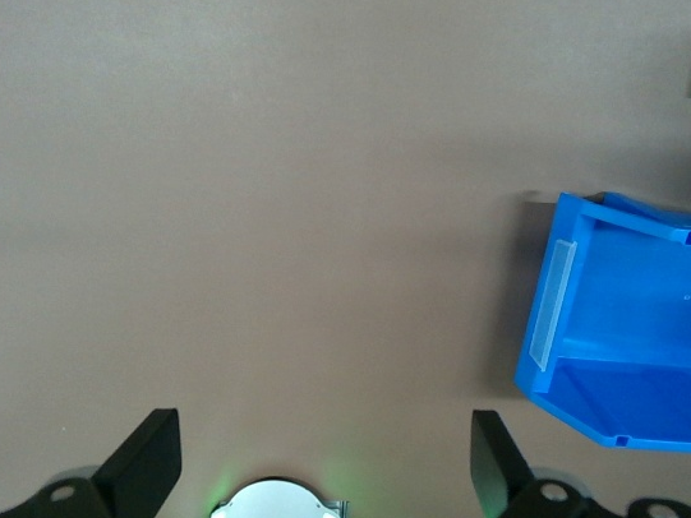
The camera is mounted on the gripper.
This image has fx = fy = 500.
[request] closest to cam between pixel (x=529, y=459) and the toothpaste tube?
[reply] I'd need a view that shows the toothpaste tube, and this one doesn't.
[request] I need the actual distance from pixel (x=387, y=190) to the blue bin @ (x=554, y=314), not the on-screen one.
[reply] Just about 9 inches.
